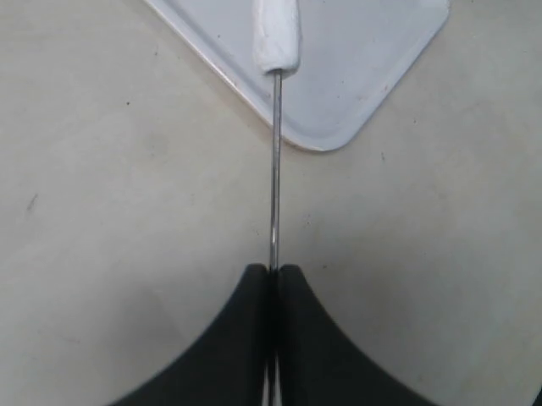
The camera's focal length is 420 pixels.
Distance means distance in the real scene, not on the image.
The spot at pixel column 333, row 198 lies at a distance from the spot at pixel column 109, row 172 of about 10.9 cm.
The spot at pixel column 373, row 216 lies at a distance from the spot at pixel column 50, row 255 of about 15.4 cm.
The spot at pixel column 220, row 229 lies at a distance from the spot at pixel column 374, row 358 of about 9.7 cm.
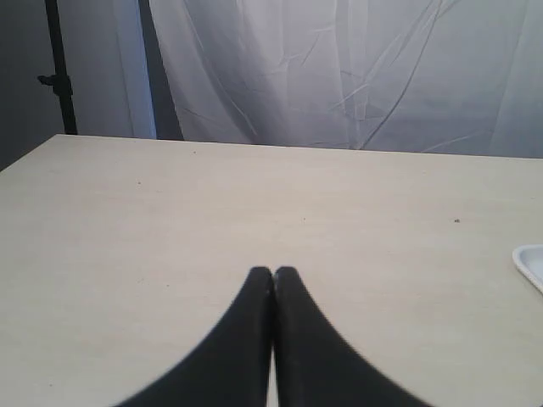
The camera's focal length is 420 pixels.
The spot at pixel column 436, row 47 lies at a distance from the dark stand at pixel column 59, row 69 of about 65.3 cm.
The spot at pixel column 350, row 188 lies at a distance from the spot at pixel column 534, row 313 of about 25.9 cm.
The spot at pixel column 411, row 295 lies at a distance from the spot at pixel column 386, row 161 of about 30.2 cm.
